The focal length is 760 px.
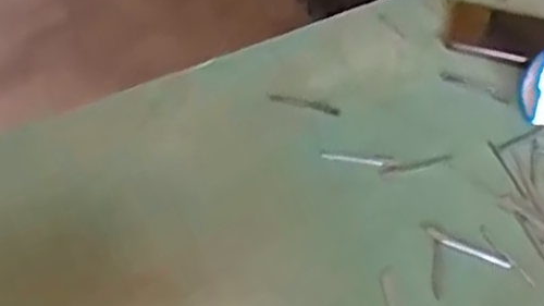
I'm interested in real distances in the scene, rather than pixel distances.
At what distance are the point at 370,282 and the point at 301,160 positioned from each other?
126 millimetres

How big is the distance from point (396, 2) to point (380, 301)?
1.188 ft

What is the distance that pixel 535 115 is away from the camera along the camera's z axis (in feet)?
2.20

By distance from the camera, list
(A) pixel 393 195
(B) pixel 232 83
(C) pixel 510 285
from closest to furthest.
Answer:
(C) pixel 510 285 → (A) pixel 393 195 → (B) pixel 232 83

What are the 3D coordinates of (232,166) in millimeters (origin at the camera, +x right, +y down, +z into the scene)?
(-32, 11, 623)

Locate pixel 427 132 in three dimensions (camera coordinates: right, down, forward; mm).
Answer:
(135, -18, 658)

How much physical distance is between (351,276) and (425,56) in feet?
0.90

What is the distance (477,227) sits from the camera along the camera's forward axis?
594 mm

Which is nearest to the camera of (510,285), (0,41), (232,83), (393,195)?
(510,285)

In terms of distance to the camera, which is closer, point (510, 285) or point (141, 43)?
point (510, 285)

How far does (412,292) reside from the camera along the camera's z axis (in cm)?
55.4

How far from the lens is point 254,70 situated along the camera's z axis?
701 mm

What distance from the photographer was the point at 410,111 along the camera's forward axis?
2.225 feet

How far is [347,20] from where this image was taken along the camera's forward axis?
0.76m

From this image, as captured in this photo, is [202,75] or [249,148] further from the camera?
[202,75]

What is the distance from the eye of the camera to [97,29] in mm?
1829

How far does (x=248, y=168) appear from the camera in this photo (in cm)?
62.1

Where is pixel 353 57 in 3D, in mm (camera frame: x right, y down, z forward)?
(77, -91, 726)

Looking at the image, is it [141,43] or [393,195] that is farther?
[141,43]

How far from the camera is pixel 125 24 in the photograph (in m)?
1.85

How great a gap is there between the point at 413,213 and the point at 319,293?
0.355 feet

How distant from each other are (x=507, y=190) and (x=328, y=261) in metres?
0.17

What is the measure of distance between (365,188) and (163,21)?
4.412 ft
